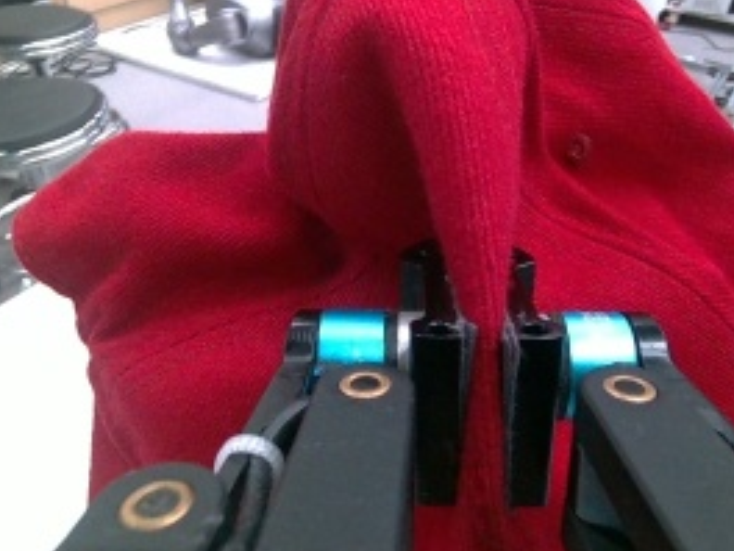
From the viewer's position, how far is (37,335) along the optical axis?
412 mm

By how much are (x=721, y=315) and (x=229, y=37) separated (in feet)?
8.16

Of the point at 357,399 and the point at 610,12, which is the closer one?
the point at 357,399

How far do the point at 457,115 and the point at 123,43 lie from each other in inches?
111.18

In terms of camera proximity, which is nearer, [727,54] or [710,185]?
[710,185]

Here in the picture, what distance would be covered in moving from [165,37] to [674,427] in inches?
114.00

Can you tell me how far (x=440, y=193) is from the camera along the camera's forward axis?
90 mm

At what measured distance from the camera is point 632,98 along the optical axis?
139 mm

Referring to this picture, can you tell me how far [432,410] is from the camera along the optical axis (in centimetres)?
8.6

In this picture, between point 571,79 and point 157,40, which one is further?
point 157,40

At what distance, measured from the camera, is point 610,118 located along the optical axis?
141 millimetres

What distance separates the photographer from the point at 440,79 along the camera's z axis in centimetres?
8.8

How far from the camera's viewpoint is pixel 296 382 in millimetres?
81

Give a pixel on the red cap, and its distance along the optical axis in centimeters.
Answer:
(593, 162), 14.3 centimeters

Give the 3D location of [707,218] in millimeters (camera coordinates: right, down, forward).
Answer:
(78, -13, 133)

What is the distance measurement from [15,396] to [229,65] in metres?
2.21

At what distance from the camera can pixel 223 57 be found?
7.973 ft

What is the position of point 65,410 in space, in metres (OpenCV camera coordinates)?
(-0.173, 0.078, 0.359)
